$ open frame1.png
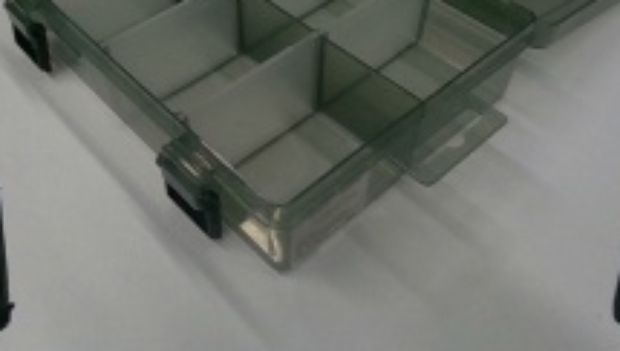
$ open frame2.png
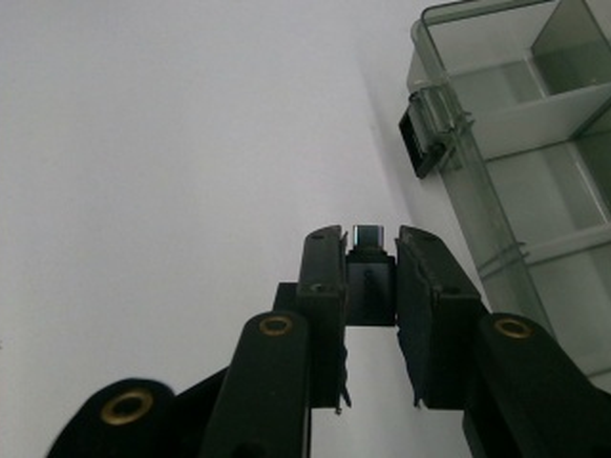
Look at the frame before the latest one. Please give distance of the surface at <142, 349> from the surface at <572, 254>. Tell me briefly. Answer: 146 mm
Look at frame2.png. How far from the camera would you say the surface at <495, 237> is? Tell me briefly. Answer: Looks like 137 mm.
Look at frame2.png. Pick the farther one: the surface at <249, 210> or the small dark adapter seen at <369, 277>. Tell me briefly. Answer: That's the surface at <249, 210>.
